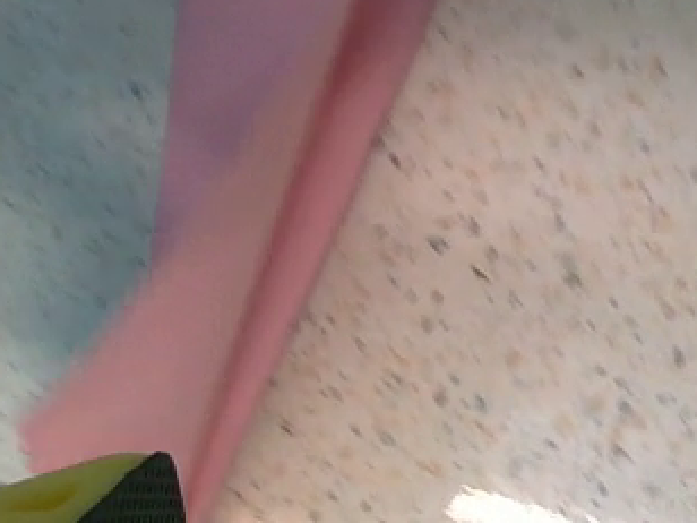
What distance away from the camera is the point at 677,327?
16.8 centimetres

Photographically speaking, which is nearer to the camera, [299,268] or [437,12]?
[437,12]

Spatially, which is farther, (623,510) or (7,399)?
(7,399)

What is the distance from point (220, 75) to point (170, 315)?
0.063 m

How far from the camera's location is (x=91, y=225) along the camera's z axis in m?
0.259

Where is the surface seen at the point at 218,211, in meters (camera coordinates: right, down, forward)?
(-0.031, -0.013, 0.226)

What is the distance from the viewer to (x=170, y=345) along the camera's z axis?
24.1 cm

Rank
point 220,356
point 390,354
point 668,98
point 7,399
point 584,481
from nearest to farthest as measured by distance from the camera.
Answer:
point 668,98, point 584,481, point 390,354, point 220,356, point 7,399

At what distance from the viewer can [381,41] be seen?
19.6 cm

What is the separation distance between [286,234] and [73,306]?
0.083m

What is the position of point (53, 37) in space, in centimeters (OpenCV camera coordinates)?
(-8.2, -6.3, 25.8)

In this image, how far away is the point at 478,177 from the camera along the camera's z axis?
0.188 m

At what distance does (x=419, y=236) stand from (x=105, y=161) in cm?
10.0

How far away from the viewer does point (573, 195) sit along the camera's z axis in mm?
176

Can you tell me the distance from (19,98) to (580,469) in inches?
7.46

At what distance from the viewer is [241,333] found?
0.228 metres

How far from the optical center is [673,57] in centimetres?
16.0

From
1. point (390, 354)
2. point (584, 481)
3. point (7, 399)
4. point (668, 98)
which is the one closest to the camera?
point (668, 98)

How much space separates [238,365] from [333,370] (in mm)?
28

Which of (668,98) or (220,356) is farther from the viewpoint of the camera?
(220,356)

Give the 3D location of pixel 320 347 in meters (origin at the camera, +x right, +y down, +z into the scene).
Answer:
(-0.006, 0.020, 0.220)

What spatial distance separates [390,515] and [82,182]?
12.5 centimetres

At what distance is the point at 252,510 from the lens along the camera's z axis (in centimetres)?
24.0
